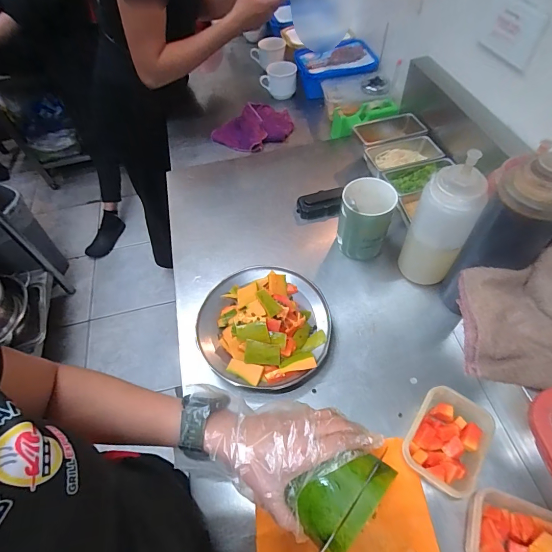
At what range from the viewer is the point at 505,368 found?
0.411 m

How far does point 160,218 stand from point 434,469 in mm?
1571

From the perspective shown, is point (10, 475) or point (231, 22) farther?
point (231, 22)

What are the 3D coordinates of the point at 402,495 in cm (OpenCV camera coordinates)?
(15.0, 26.0, 41.6)

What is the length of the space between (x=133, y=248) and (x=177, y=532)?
62.40 inches

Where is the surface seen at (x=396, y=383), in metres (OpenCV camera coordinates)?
(0.172, 0.154, 0.501)

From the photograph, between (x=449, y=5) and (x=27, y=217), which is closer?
(x=449, y=5)

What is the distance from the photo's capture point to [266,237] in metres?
0.665

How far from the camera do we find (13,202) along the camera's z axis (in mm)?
1288

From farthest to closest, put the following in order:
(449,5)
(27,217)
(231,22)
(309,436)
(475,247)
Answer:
(27,217) → (231,22) → (449,5) → (475,247) → (309,436)

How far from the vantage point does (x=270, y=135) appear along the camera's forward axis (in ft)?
2.873

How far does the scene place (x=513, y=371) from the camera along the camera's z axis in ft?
1.325

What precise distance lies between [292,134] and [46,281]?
1.204m

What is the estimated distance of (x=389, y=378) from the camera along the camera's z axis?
1.662ft

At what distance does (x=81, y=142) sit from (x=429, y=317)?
188.5 centimetres

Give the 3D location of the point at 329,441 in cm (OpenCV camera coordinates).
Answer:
(5.6, 17.3, 36.7)

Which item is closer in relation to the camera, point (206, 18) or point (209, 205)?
point (209, 205)

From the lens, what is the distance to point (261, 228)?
26.77 inches

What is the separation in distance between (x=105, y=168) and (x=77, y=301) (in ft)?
2.582

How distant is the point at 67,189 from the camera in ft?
6.429

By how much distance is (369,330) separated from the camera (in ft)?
1.811

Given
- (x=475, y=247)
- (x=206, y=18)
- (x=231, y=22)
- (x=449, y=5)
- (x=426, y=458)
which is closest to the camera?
(x=426, y=458)

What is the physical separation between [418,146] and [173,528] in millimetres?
733
